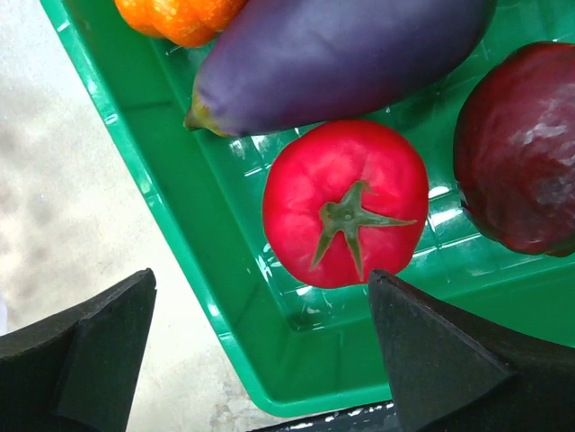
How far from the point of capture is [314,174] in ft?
0.580

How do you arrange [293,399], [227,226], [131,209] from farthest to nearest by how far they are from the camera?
1. [131,209]
2. [227,226]
3. [293,399]

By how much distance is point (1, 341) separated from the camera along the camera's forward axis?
0.084 metres

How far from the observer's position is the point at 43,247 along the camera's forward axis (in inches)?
11.32

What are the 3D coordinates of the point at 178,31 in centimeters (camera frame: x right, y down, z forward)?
(-5.0, -8.4, 17.5)

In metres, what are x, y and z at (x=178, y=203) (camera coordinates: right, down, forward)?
(-0.056, -0.006, 0.197)

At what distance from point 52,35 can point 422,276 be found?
272 millimetres

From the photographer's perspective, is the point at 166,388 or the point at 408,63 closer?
the point at 408,63

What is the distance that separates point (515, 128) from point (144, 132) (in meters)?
0.161

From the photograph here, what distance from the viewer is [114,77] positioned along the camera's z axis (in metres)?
0.181

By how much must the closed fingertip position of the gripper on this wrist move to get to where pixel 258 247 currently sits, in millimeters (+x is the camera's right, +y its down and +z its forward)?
(-9, -8, 106)

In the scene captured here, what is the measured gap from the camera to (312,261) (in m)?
0.183

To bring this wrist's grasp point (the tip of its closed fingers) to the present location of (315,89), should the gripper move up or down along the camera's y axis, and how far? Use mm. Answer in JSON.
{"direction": "up", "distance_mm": 79}

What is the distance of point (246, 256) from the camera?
0.803 ft

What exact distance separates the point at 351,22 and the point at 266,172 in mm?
111

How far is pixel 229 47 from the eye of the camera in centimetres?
16.6

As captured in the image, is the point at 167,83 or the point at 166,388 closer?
the point at 167,83

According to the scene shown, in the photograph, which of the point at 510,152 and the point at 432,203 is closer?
the point at 510,152

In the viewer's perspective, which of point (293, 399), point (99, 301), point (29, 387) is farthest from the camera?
point (293, 399)

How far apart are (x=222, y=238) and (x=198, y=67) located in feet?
0.328

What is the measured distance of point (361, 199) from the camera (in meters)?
0.173

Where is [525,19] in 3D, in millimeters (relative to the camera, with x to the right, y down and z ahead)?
(111, -92, 188)

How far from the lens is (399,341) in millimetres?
118

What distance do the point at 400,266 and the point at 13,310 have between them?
0.318 metres

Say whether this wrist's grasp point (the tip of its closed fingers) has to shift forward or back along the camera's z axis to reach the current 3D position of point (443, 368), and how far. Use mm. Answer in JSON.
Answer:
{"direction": "back", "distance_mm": 57}

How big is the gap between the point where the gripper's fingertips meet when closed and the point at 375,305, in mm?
42
